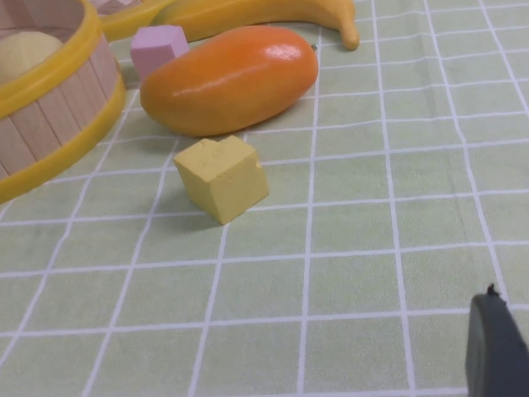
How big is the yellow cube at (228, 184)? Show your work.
True size ≈ 4.9 cm
Opposite edges: (202, 139), (244, 211)
Size in the image = √((244 - 202)² + (211 - 139)²) = 83 px
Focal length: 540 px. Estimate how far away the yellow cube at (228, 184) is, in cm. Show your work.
Depth = focal length × true size / size in the image = 540 × 4.9 / 83 = 31.9 cm
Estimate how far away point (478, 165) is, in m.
0.336
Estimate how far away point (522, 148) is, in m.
0.344
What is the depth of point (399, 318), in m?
0.263
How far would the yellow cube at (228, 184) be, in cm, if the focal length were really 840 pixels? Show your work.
Depth = focal length × true size / size in the image = 840 × 4.9 / 83 = 49.6 cm
